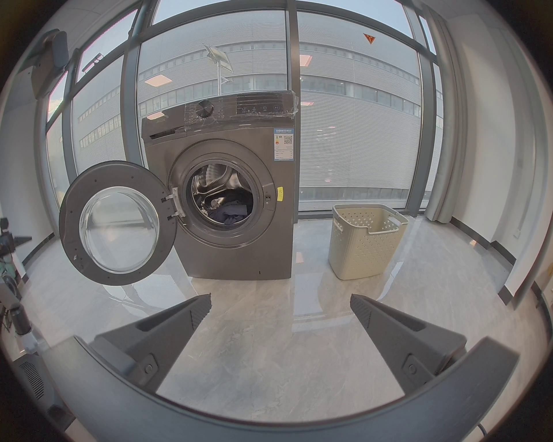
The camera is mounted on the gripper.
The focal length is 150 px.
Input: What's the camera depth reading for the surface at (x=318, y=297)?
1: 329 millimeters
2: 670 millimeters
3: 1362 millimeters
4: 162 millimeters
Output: 2: 670 millimeters
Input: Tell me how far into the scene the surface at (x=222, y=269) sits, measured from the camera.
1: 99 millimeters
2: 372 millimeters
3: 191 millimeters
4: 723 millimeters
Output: 4: 723 millimeters
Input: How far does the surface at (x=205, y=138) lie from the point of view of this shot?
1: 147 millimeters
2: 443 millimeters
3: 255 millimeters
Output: 2: 443 millimeters
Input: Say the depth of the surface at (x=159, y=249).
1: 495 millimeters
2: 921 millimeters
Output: 1: 495 millimeters
